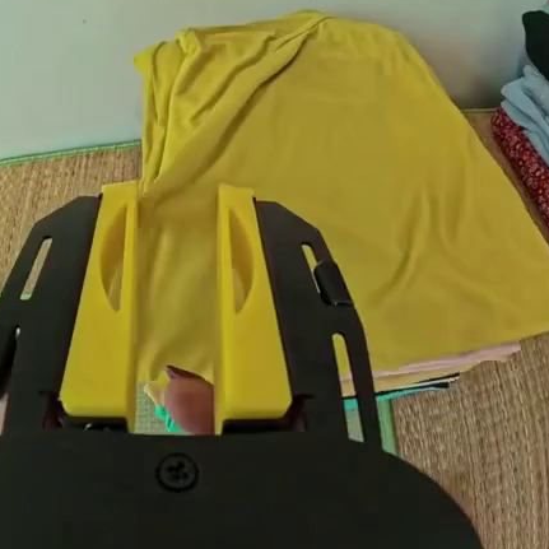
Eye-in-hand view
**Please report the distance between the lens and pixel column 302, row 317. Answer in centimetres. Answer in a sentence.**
Pixel column 302, row 317 appears at a camera distance of 8.3 cm.

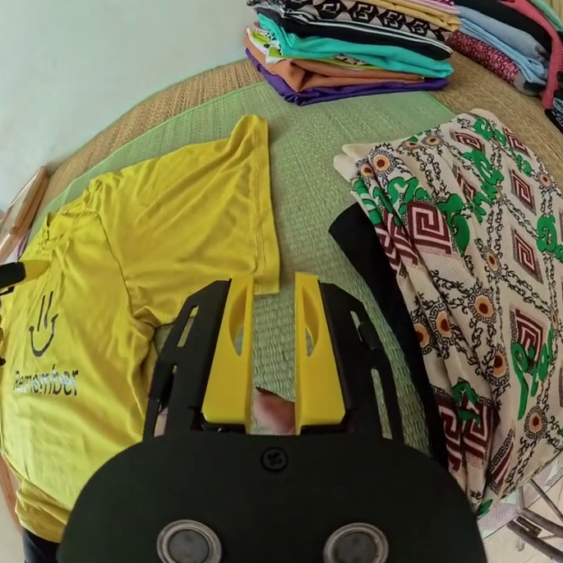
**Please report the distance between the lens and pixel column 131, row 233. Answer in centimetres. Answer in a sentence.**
Pixel column 131, row 233 appears at a camera distance of 26.7 cm.

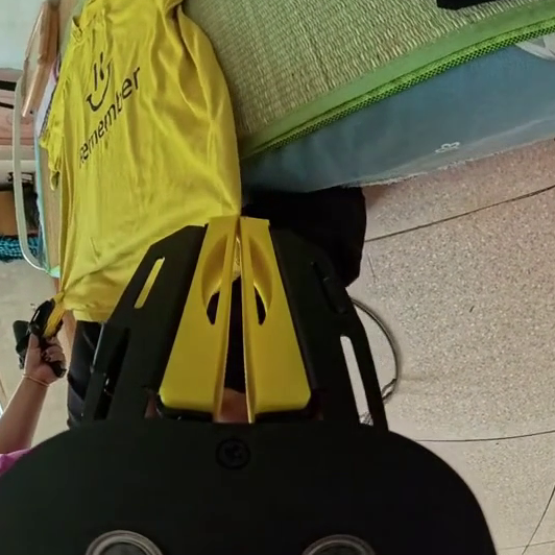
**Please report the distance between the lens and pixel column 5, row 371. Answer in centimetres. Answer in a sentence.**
Pixel column 5, row 371 appears at a camera distance of 200.1 cm.

